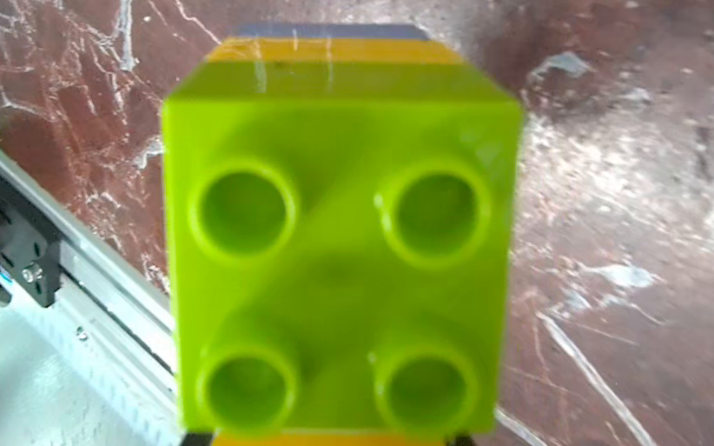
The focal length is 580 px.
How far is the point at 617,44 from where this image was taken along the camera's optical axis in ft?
0.506

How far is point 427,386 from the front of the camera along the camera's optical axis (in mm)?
73

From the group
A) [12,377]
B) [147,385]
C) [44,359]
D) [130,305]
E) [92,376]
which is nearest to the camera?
[130,305]

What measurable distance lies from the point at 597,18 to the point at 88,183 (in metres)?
0.284

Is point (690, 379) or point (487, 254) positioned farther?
point (690, 379)

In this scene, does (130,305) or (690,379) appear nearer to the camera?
(690,379)

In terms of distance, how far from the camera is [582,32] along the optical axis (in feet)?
0.515

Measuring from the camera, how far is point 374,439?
8.3 centimetres

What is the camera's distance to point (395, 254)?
0.067 metres

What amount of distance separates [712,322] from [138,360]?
0.320 m

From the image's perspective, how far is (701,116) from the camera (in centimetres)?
15.4

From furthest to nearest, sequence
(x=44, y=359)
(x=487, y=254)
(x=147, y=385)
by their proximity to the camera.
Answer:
(x=44, y=359)
(x=147, y=385)
(x=487, y=254)

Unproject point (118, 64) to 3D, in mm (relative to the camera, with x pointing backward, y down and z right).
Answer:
(-268, -71, -116)

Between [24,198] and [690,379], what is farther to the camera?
[24,198]

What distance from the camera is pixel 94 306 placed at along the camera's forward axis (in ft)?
1.279

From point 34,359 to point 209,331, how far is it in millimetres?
490

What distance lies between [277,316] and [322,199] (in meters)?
0.014

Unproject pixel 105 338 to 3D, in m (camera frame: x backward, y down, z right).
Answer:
(-0.394, 0.067, -0.166)

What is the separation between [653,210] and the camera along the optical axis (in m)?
0.173

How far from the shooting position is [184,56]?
24.1 cm

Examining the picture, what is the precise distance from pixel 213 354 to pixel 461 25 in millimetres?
135

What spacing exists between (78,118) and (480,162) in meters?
0.299

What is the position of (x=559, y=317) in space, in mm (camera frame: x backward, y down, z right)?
(-207, 27, 66)
